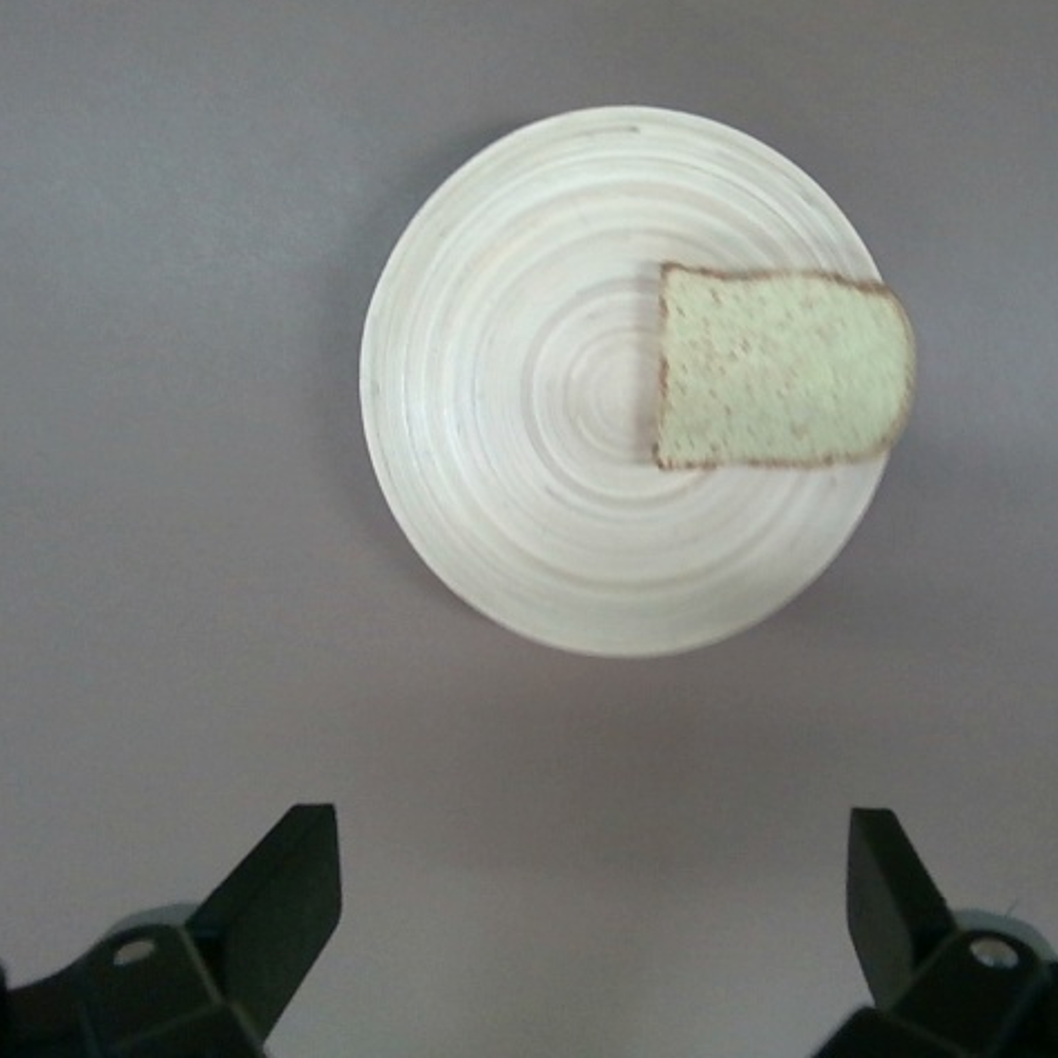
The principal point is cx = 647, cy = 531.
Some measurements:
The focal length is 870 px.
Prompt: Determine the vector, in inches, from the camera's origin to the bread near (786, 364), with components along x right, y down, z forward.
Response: 3.1, -3.7, 19.1

